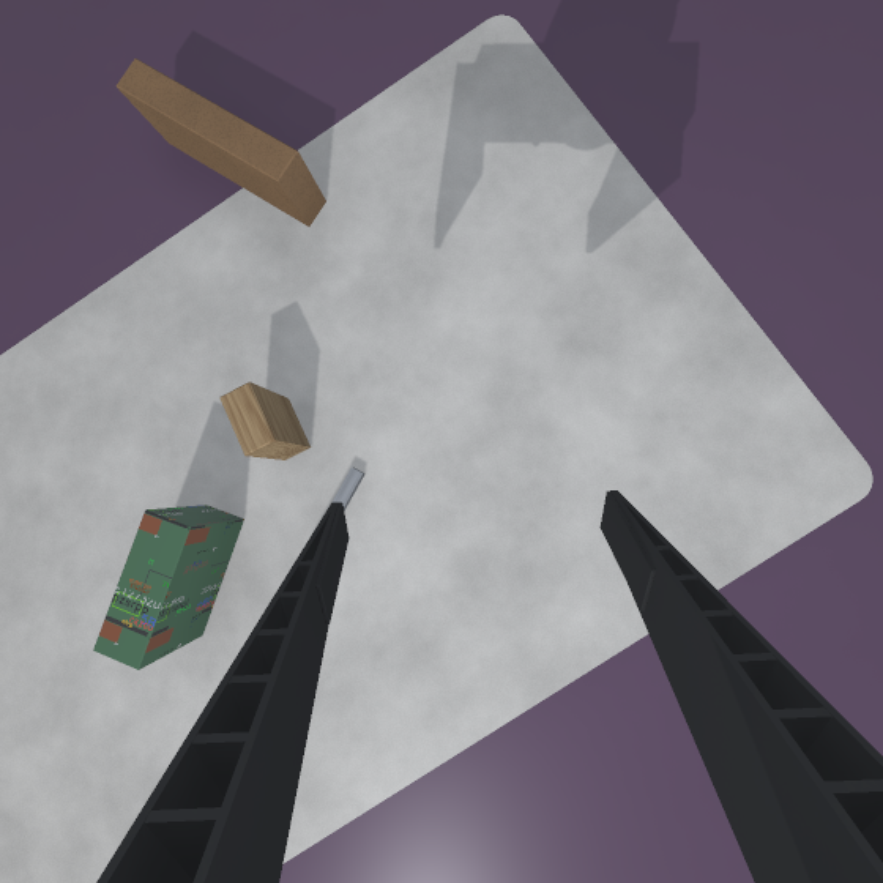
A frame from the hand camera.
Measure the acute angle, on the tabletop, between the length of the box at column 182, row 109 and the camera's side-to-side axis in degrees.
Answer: 33°
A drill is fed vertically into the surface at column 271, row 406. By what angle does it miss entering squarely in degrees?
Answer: 90°
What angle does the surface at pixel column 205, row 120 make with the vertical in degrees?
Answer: 90°
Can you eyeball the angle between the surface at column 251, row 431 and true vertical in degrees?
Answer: 90°
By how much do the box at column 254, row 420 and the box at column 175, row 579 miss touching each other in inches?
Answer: 1.8 inches
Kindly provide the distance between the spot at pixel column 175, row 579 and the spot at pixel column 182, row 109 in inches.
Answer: 10.8 inches
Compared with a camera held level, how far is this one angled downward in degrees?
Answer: 82°
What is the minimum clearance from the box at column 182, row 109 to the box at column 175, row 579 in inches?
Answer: 7.8 inches
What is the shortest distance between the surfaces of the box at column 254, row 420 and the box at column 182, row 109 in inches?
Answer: 4.6 inches
